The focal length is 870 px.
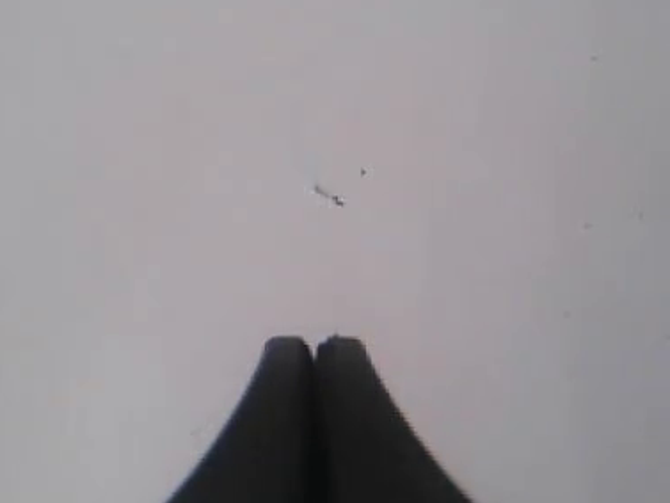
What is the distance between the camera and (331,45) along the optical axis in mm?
369

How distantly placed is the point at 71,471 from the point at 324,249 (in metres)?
0.119

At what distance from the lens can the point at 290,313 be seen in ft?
1.069

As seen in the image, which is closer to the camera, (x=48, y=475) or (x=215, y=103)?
(x=48, y=475)

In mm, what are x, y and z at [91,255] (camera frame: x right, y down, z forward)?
(-96, 1, 342)

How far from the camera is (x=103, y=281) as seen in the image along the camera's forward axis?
1.106ft

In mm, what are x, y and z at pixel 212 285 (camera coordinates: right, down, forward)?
(-47, 13, 333)

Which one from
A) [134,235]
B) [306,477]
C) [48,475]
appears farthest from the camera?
[134,235]

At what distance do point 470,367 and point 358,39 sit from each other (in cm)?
14.7

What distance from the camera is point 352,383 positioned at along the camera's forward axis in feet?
0.336

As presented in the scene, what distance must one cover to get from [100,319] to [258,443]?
25.5 centimetres

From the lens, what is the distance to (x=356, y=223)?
1.105 ft

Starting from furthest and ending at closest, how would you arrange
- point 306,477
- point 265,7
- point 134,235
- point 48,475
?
point 265,7 → point 134,235 → point 48,475 → point 306,477

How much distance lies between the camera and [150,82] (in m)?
0.370

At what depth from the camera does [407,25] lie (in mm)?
369

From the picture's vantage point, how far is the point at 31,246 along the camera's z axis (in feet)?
1.133

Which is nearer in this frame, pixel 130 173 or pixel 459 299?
pixel 459 299

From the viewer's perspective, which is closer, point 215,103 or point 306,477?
point 306,477

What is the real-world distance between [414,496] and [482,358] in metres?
0.237

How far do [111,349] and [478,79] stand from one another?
0.180 m

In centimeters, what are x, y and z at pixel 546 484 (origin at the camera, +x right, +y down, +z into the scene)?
(6.8, 7.5, 29.7)

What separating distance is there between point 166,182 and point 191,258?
0.118 ft

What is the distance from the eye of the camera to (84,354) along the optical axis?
327 mm
